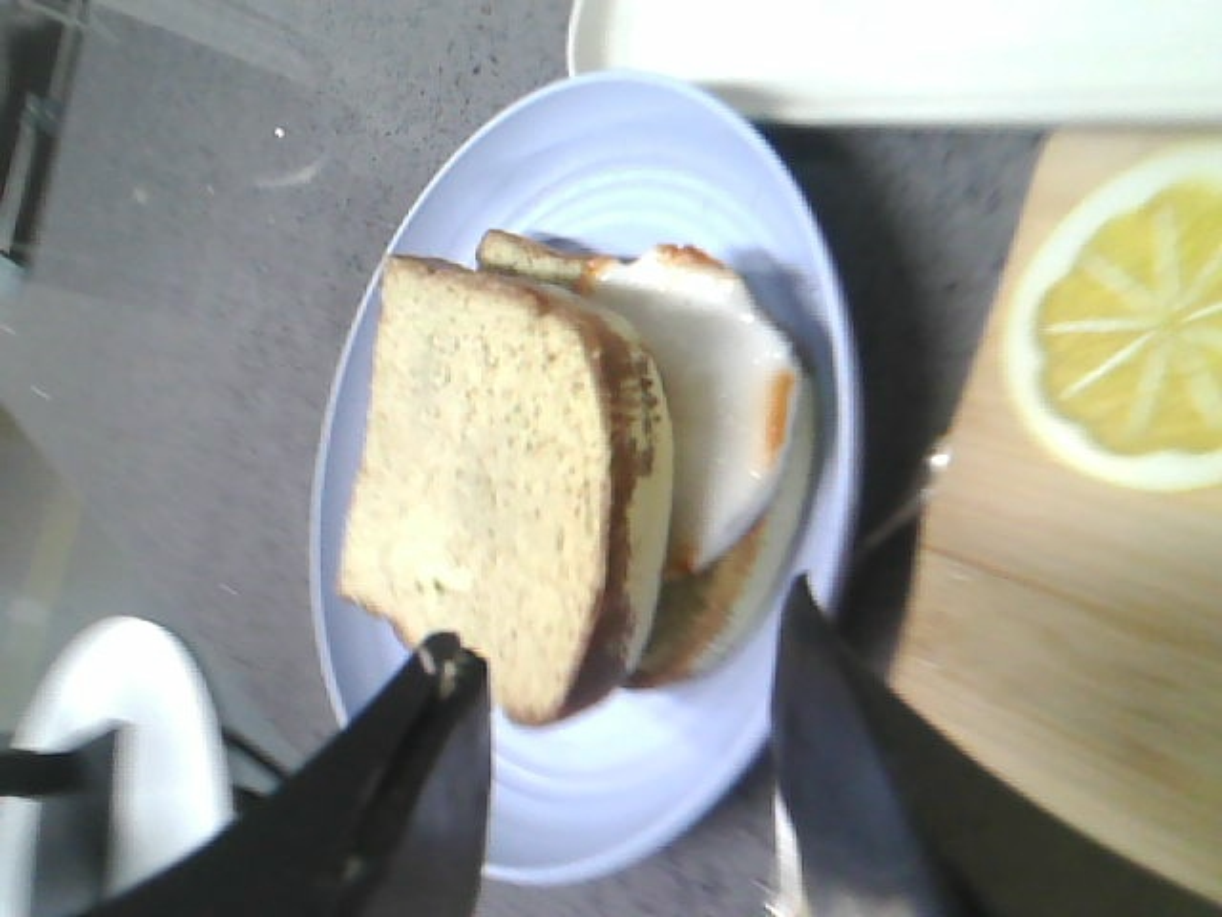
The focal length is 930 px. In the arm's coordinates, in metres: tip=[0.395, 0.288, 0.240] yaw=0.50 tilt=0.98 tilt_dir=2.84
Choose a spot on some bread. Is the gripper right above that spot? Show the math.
Bread: pixel (510, 511)
Where the gripper would land: (960, 689)
Offset right in the picture ~ -0.082 m
Offset up in the picture ~ 0.042 m
Picture right, in the arm's axes = (cos(yaw), sin(yaw)) = (cos(0.50), sin(0.50)) = (0.878, 0.479)
Picture up, in the arm's axes = (-sin(yaw), cos(yaw)) = (-0.479, 0.878)
Move = offset right * picture right + offset up * picture up = -0.082 * (0.878, 0.479) + 0.042 * (-0.479, 0.878) = (-0.092, -0.002) m
Goal = tip + move = (0.395, 0.288) + (-0.092, -0.002) = (0.303, 0.286) m
Length of the move = sqrt((-0.092)**2 + (-0.002)**2) = 0.092 m
Lined up (within 0.02 m)? 0.092 >= 0.02, so no
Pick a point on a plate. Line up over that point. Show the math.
Plate: pixel (621, 163)
Where the gripper would land: (960, 689)
Offset right in the picture ~ -0.071 m
Offset up in the picture ~ 0.140 m
Picture right, in the arm's axes = (cos(yaw), sin(yaw)) = (cos(0.50), sin(0.50)) = (0.878, 0.479)
Picture up, in the arm's axes = (-sin(yaw), cos(yaw)) = (-0.479, 0.878)
Move = offset right * picture right + offset up * picture up = -0.071 * (0.878, 0.479) + 0.140 * (-0.479, 0.878) = (-0.129, 0.089) m
Goal = tip + move = (0.395, 0.288) + (-0.129, 0.089) = (0.266, 0.377) m
Length of the move = sqrt((-0.129)**2 + 0.089**2) = 0.157 m
Lined up to begin with (within 0.02 m)? 0.157 >= 0.02, so no
